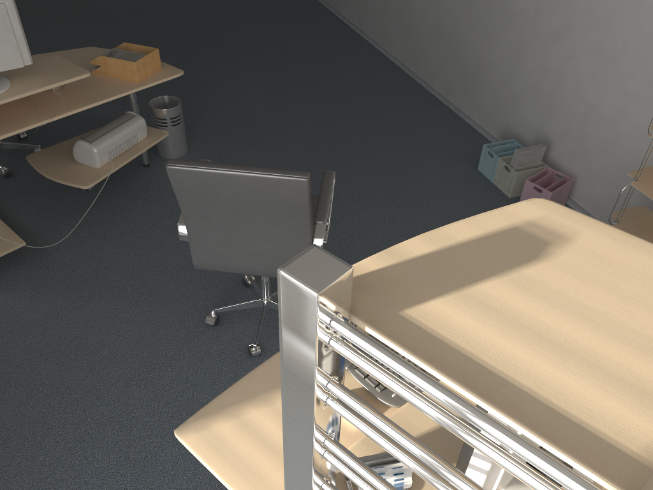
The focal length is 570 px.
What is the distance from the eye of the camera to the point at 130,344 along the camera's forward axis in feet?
8.64

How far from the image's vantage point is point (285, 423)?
3.15ft

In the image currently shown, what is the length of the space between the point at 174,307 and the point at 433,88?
10.2ft

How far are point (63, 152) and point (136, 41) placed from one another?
2.63 meters

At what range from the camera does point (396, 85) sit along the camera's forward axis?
16.2 feet

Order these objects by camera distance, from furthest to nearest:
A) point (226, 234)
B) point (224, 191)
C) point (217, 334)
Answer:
point (217, 334), point (226, 234), point (224, 191)

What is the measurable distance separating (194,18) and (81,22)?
116cm

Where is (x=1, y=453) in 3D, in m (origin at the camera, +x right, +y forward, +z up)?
(-1.26, 2.20, -0.81)

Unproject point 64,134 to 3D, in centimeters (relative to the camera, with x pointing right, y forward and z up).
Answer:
(-191, 411, 80)

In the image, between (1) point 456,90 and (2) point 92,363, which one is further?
(1) point 456,90

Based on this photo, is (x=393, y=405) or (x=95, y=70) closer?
(x=393, y=405)

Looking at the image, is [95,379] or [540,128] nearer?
[95,379]

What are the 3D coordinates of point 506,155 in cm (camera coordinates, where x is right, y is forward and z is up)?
(117, 369, 58)

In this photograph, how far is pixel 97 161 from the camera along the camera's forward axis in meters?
3.21

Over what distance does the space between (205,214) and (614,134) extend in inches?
94.9

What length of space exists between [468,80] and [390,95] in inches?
27.3

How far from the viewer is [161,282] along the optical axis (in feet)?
9.69

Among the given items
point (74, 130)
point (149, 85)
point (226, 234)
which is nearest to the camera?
point (226, 234)

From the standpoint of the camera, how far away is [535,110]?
3752 millimetres

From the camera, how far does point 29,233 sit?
127 inches

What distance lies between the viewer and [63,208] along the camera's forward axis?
3424 millimetres

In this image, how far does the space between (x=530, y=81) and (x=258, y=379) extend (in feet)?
9.86

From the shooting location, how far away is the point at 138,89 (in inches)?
120
